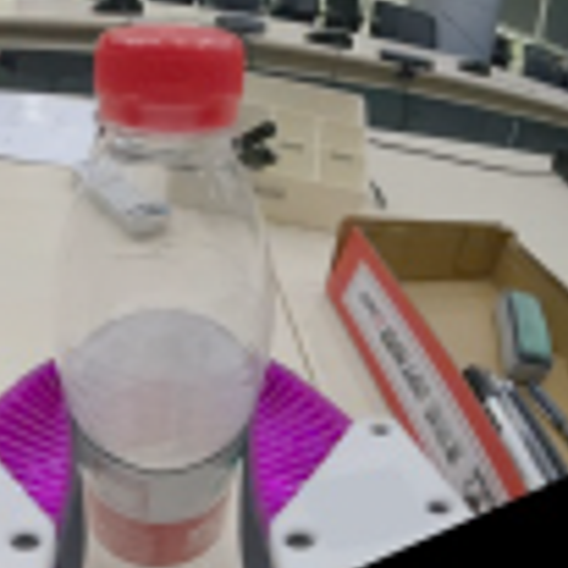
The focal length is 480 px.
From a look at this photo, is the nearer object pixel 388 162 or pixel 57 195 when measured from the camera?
pixel 57 195

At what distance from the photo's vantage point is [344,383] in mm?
360

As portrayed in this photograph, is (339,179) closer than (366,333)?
No

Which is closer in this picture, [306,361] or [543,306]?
[306,361]

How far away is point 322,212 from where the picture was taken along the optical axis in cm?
52.3

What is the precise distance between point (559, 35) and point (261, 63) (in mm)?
8471

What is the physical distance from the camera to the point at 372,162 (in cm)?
76.0

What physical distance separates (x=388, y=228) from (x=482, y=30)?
4376 mm

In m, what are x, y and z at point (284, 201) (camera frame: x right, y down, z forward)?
(0.001, -0.087, 0.509)

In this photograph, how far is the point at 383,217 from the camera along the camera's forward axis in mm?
431

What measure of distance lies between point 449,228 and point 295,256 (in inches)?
6.29

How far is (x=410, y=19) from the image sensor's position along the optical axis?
2986 millimetres

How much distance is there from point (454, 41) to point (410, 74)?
100.01 inches

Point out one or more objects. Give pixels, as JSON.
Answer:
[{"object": "clear plastic bottle", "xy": [162, 300]}, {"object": "red cap", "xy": [168, 79]}]

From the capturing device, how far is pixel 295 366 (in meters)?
0.36

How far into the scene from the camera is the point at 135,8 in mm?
1657

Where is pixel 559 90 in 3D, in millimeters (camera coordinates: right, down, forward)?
(2131, -1197, 2895)

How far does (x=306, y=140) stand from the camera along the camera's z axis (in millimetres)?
549
